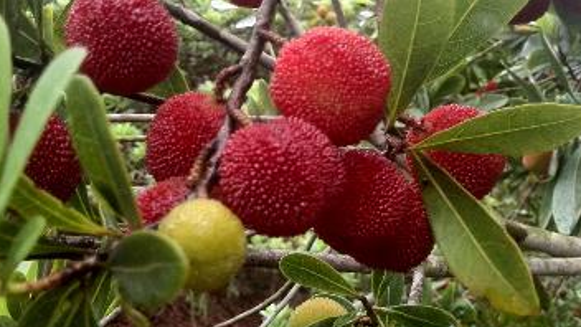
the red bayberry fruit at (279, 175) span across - 0.025 meters.
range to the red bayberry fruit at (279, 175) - 0.264 meters.
